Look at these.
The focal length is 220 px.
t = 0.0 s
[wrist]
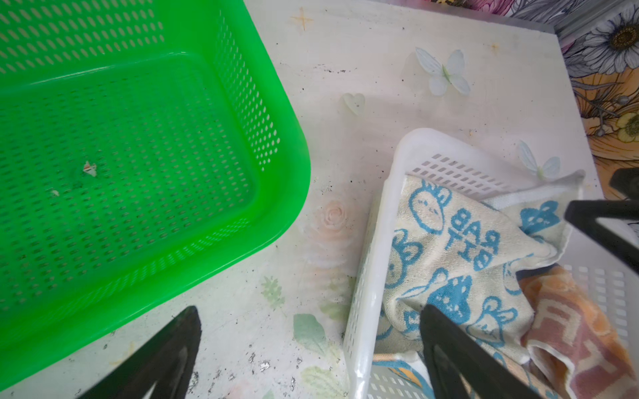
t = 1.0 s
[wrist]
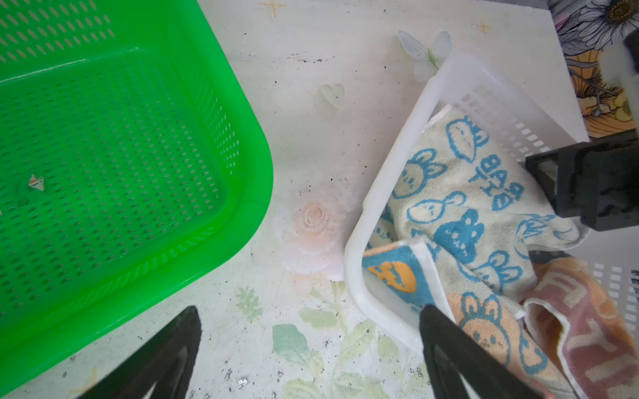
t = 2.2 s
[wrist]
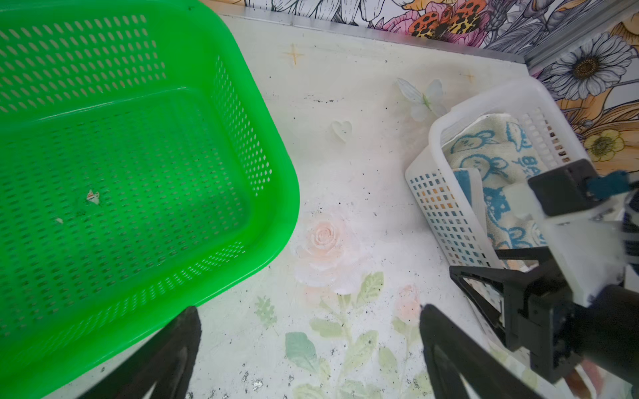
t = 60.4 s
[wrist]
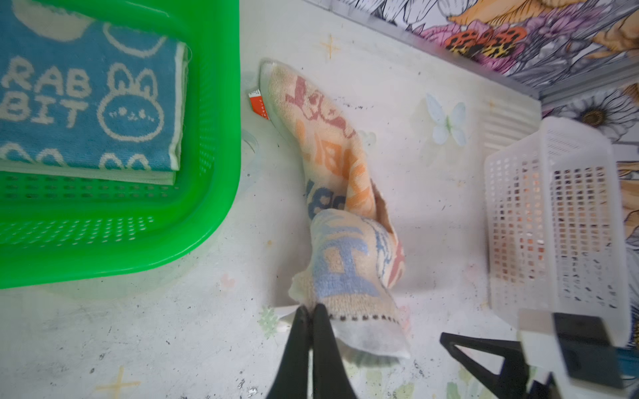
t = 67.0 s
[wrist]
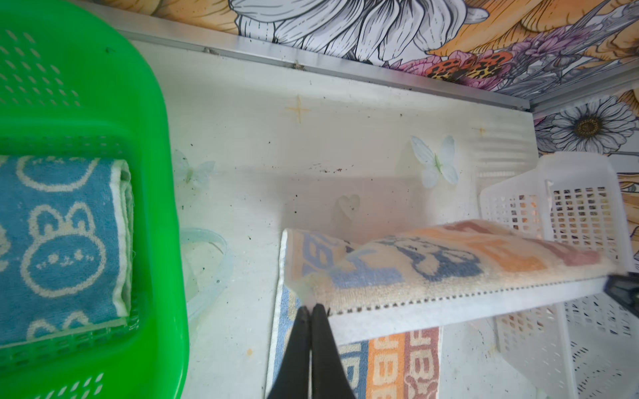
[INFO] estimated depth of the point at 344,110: 0.32 m
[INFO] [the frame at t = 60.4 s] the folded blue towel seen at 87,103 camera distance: 0.19 m
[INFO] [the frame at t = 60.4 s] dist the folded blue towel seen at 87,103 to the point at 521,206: 0.56 m
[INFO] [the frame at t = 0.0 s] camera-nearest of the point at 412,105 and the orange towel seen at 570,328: The orange towel seen at 570,328
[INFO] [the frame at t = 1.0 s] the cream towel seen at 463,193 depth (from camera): 0.23 m
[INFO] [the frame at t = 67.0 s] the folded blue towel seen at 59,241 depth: 0.17 m
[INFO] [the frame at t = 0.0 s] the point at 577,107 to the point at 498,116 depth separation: 0.06 m
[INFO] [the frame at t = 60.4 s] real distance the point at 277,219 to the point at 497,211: 0.40 m
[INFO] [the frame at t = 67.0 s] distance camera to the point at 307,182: 0.28 m
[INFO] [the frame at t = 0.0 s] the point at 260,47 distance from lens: 0.19 m
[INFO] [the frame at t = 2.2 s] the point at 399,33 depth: 0.46 m
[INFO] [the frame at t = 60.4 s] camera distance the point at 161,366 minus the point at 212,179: 0.05 m
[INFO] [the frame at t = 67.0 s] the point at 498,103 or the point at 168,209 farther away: The point at 498,103
